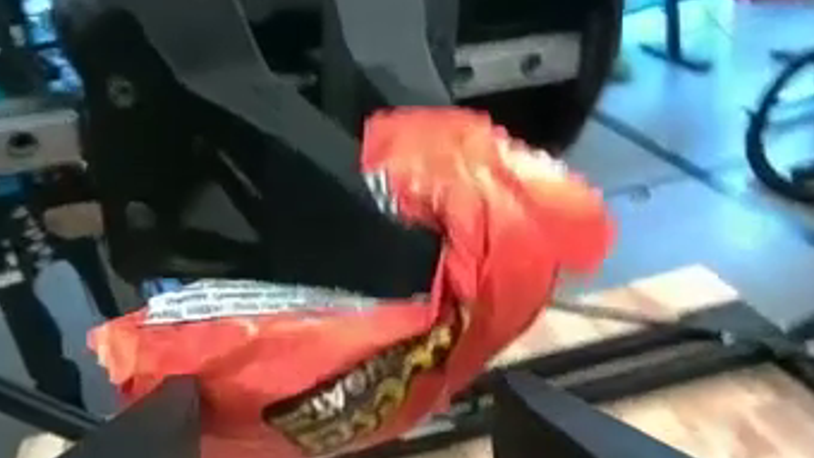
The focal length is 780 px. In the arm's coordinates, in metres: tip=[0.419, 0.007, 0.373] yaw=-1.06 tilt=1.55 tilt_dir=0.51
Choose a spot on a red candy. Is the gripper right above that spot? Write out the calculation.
Red candy: at (355, 346)
Spot straight below the gripper: below the image
Gap right in the image ≈ 0.001 m
Gap up in the image ≈ 0.000 m
Image right, in the arm's axes = (cos(yaw), sin(yaw)) = (cos(-1.06), sin(-1.06)) = (0.489, -0.872)
Image up, in the arm's axes = (-sin(yaw), cos(yaw)) = (0.872, 0.489)
Move = gap right × image right + gap up × image up = 0.001 × (0.489, -0.872) + 0.000 × (0.872, 0.489) = (0.000, -0.001) m
Goal = tip + move = (0.419, 0.007) + (0.000, -0.001) = (0.419, 0.006) m
Distance to move = √(0.000² + (-0.001)²) = 0.001 m
Lined up (within 0.02 m)? 0.001 < 0.02, so yes
